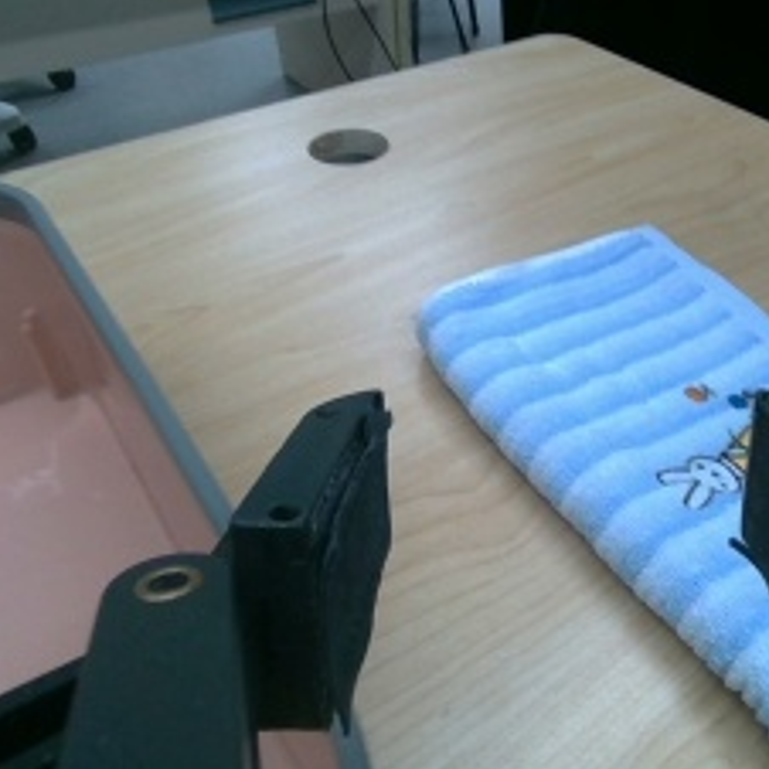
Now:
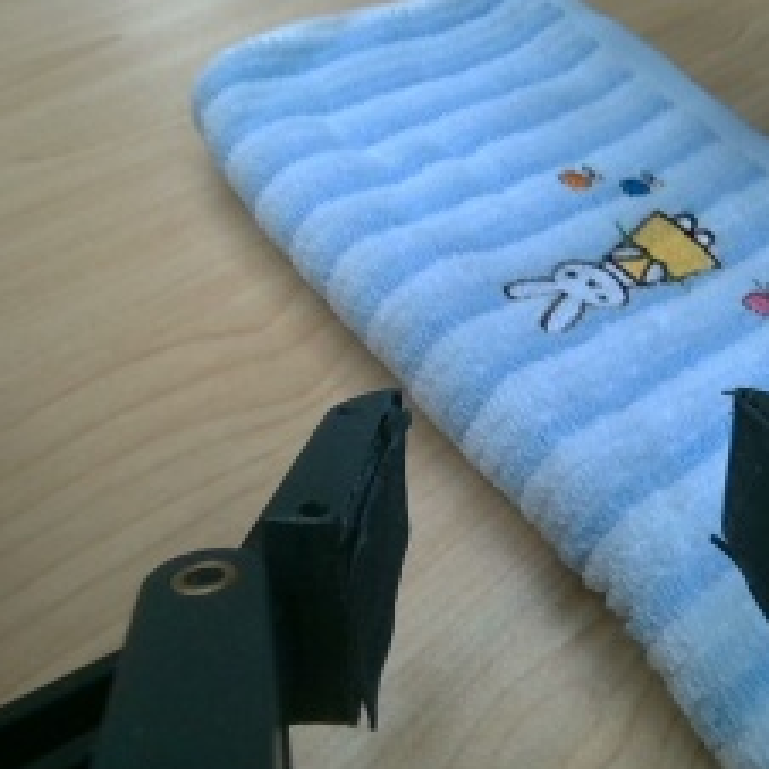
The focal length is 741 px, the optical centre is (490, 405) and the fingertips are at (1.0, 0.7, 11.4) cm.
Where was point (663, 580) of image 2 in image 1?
out of view
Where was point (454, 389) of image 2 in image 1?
[630, 545]
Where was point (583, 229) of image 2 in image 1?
[705, 433]
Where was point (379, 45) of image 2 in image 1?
[548, 284]
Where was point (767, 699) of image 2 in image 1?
out of view
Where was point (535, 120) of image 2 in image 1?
[663, 347]
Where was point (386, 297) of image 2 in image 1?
[577, 478]
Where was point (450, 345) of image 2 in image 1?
[626, 514]
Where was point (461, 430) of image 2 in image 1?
[634, 574]
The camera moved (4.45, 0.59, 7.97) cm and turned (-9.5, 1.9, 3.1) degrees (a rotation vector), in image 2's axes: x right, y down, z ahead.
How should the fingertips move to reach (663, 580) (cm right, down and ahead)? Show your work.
Match in image 1: out of view, so can't triangulate
Depth by eye ≈ 13.4 cm
Right of the camera = (x - centre x) * depth / focal length = (663 - 490) * 13.4 / 741 = 3.1 cm
Down from the camera = (y - centre y) * depth / focal length = (580 - 405) * 13.4 / 741 = 3.2 cm
Offset = (right, down, depth) - fingertips = (3.1, 3.2, 13.4) - (1.0, 0.7, 11.4) = (2.1, 2.5, 2.0) cm
Is that point where the fingertips would close? no
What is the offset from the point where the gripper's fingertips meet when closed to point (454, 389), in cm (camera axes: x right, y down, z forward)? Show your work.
Match in image 1: (630, 545)
Lens distortion: small
With the camera's turn undone = (630, 545) rotated by (9.5, -1.9, -3.1) degrees = (606, 413)
Shift in x = 606 - 454 = 152 px
Pixels from centre = 606 - 490 = 116 px
Depth = (focal length * move right - pixels from centre * move ahead) / shift = (741 * 4.45 - 116 * 7.97) / 152 = (3297.45 - 924.52) / 152 = 2372.93 / 152 = 15.6 cm
Right of the camera = (x - centre x) * depth / focal length = (454 - 490) * 15.6 / 741 = -0.8 cm
Down from the camera = (y - centre y) * depth / focal length = (389 - 405) * 15.6 / 741 = -0.3 cm
Offset = (right, down, depth) - fingertips = (-0.8, -0.3, 15.6) - (1.0, 0.7, 11.4) = (-1.8, -1.0, 4.2) cm
Is that point where the fingertips would close? no
